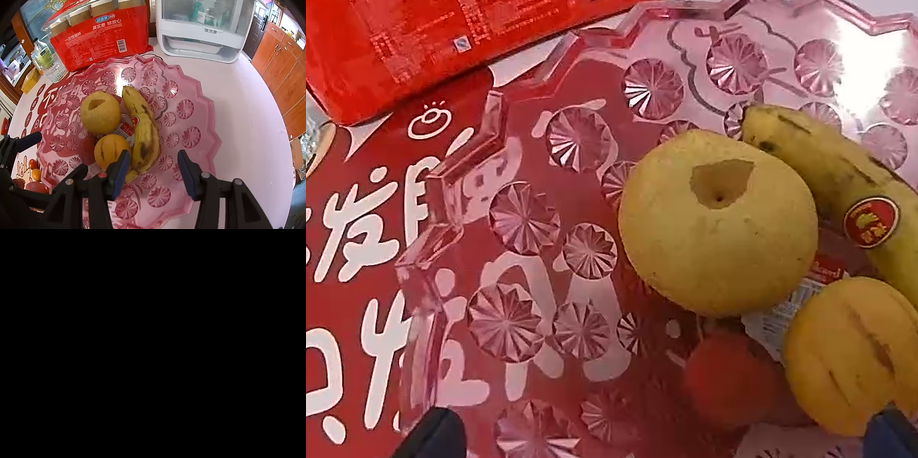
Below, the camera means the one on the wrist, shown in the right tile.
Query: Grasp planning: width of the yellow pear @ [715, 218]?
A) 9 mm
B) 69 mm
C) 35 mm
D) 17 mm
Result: B
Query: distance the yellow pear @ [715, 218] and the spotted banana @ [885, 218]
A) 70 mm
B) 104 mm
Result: A
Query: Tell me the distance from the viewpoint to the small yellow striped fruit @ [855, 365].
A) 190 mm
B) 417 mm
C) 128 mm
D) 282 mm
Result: C
